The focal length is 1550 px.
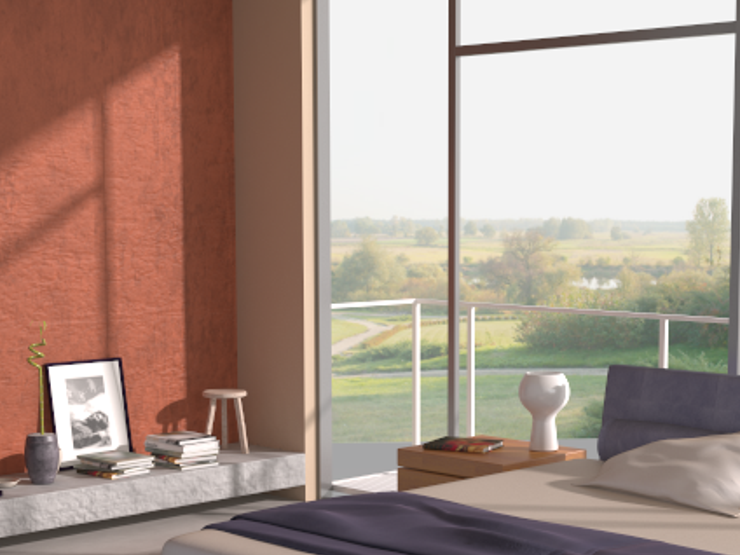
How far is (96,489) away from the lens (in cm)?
760

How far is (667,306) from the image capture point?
2589cm

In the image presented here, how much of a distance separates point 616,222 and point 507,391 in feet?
11.1

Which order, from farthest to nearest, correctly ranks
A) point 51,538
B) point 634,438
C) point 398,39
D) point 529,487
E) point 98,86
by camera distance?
point 398,39 > point 98,86 > point 51,538 > point 634,438 > point 529,487

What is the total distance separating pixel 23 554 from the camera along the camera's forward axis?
731 cm

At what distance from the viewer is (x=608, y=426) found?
20.9 ft

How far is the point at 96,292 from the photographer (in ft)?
27.1

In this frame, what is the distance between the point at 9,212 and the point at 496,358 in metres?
18.3

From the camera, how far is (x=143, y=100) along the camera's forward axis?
843cm

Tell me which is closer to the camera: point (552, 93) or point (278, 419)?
point (278, 419)

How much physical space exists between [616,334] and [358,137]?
17.8 feet

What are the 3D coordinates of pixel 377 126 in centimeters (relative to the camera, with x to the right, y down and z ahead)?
(14, -244, 2540)

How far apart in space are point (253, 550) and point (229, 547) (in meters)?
0.10

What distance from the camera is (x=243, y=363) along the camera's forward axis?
8.88 meters

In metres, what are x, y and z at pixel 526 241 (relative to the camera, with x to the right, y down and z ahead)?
(2.60, -0.59, 25.66)

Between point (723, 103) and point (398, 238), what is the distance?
589 centimetres

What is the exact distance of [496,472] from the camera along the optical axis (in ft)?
21.0

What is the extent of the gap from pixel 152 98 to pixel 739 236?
342 cm

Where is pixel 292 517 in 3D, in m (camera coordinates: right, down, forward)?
(-0.26, 0.80, 5.14)

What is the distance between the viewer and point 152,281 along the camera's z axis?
8.50m

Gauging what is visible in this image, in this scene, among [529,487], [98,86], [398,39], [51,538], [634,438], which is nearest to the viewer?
[529,487]

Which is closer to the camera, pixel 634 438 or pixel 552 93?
pixel 634 438
